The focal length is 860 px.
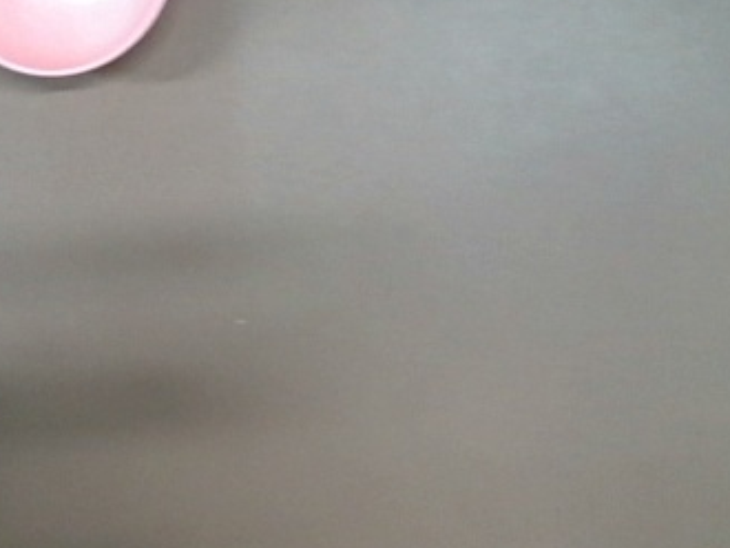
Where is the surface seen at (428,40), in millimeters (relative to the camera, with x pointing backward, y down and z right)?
(-494, -132, 34)

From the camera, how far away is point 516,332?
0.525 m

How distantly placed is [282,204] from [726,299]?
265mm

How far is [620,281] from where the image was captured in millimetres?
522

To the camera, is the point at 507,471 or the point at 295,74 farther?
the point at 507,471

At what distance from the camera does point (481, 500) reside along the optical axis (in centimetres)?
54.3

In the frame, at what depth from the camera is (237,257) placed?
51.0 cm

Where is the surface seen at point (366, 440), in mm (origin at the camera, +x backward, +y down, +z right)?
(-533, 103, -1)

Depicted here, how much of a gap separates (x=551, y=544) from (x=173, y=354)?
0.264 metres

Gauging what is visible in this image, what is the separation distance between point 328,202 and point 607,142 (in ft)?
0.531

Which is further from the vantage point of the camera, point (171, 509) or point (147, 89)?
point (171, 509)

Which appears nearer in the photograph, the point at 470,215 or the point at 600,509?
the point at 470,215

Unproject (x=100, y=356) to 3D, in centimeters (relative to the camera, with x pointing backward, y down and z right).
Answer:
(-51.7, 5.2, -16.5)

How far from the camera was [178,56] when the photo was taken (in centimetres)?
48.9

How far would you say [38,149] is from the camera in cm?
49.4

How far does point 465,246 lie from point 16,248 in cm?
27.1

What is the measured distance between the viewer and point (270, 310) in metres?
0.516

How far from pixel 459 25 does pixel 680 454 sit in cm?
28.8

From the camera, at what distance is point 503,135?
1.656 ft

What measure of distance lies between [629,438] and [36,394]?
366 millimetres

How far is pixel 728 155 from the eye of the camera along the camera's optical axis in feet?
1.681
